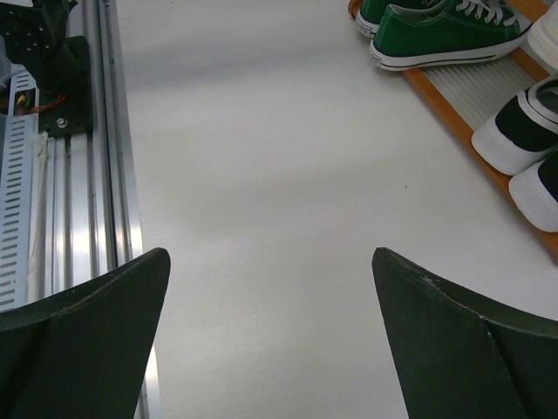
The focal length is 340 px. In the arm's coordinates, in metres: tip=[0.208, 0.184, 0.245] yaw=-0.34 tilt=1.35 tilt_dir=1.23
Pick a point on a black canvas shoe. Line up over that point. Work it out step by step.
Black canvas shoe: pixel (518, 137)
Spot straight below the gripper: (268, 335)
Error right in the picture ≈ 0.272 m
Error up in the picture ≈ 0.196 m
Picture right, in the arm's axes = (cos(yaw), sin(yaw)) = (cos(-0.34), sin(-0.34)) = (0.943, -0.333)
Picture up, in the arm's axes = (-sin(yaw), cos(yaw)) = (0.333, 0.943)
Move = error right × picture right + error up × picture up = 0.272 × (0.943, -0.333) + 0.196 × (0.333, 0.943) = (0.322, 0.094) m
Goal = tip + move = (0.208, 0.184) + (0.322, 0.094) = (0.530, 0.278) m
Length of the move = √(0.322² + 0.094²) = 0.335 m
Already lined up (within 0.02 m)? 0.335 ≥ 0.02, so no
